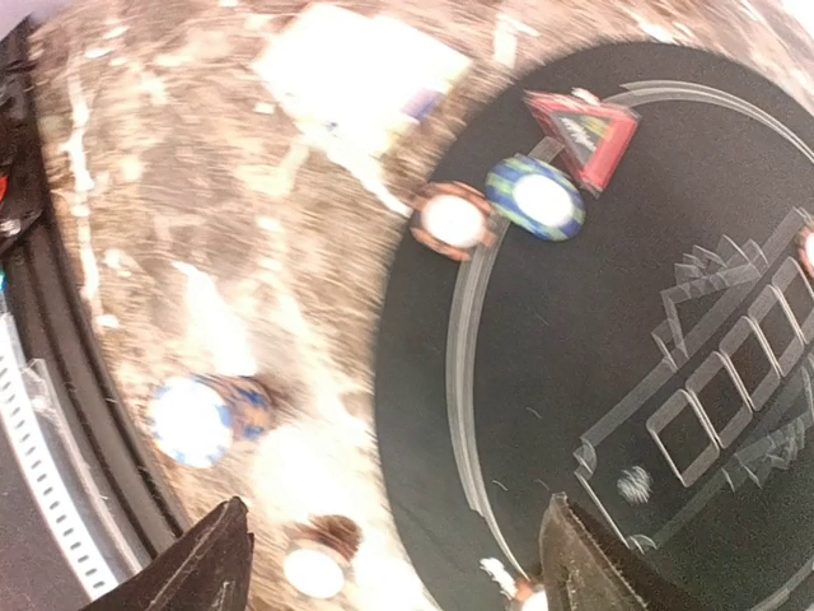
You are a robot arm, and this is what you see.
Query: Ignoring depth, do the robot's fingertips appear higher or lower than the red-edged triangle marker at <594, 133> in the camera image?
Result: lower
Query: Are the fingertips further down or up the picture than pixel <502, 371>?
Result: down
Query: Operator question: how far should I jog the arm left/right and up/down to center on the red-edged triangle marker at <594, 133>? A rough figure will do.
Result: 121 mm right and 82 mm up
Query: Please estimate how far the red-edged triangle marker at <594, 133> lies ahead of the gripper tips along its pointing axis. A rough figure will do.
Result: approx. 196 mm
